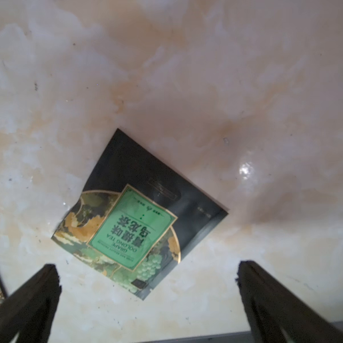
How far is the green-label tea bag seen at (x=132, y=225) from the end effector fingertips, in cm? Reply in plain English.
About 4 cm straight-line.
